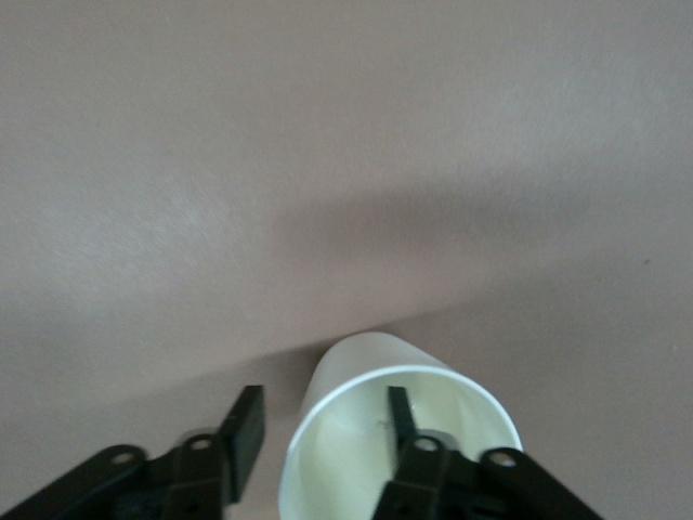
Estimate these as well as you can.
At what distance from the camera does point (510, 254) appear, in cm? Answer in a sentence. The camera sees point (510, 254) at a depth of 20.7 centimetres.
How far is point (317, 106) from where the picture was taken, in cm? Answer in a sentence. The range from the camera to point (317, 106) is 19.3 centimetres.
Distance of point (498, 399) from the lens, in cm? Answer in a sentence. Point (498, 399) is at a depth of 21.5 centimetres.
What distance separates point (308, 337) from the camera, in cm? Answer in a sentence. The scene depth at point (308, 337) is 20.3 centimetres.
